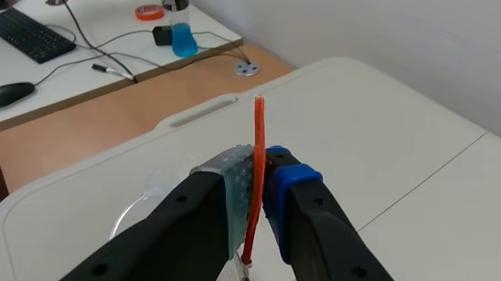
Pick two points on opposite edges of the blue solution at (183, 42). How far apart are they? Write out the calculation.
True span ≈ 8.6 cm
Edge pixels: (179, 24), (187, 56)
Span in pixels = √((187 - 179)² + (56 - 24)²) = 33 px
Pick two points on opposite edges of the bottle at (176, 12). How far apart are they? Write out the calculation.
True span ≈ 5.8 cm
Edge pixels: (167, 15), (188, 10)
Span in pixels = √((188 - 167)² + (15 - 10)²) = 22 px
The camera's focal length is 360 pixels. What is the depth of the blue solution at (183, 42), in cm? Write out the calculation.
Distance from the camera = focal length × true span / span in pixels = 360 × 8.6 / 33 = 93.8 cm
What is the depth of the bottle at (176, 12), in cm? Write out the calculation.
Distance from the camera = focal length × true span / span in pixels = 360 × 5.8 / 22 = 94.9 cm
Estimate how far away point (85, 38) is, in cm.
106.0
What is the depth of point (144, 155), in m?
0.430
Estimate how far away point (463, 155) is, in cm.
44.2
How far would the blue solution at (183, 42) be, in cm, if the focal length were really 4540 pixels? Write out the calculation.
Distance from the camera = focal length × true span / span in pixels = 4540 × 8.6 / 33 = 1183.2 cm
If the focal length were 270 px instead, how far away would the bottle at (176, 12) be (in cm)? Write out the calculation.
Distance from the camera = focal length × true span / span in pixels = 270 × 5.8 / 22 = 71.2 cm
